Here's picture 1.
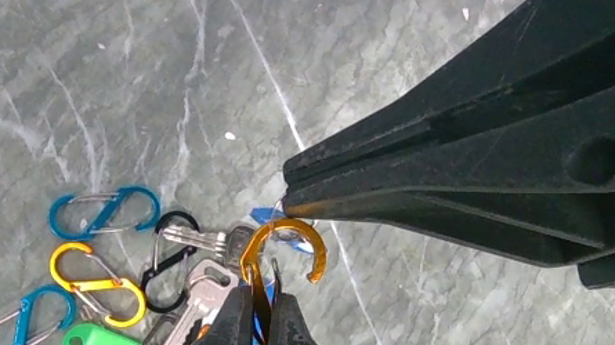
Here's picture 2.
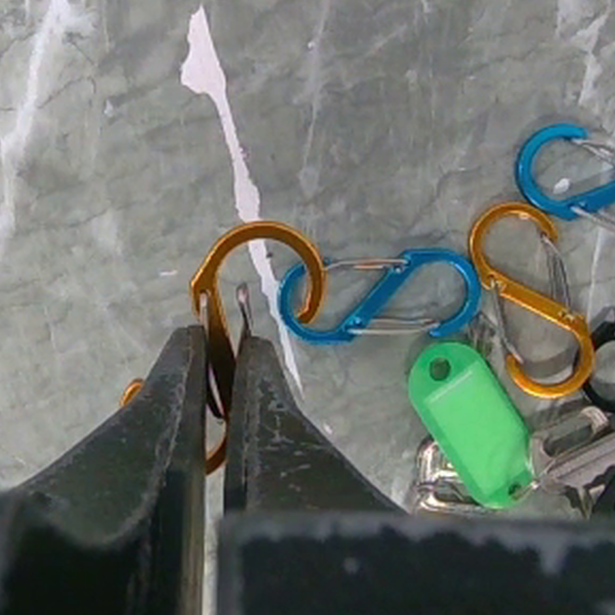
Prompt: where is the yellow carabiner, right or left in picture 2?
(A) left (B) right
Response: B

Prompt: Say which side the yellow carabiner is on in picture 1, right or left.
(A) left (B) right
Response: A

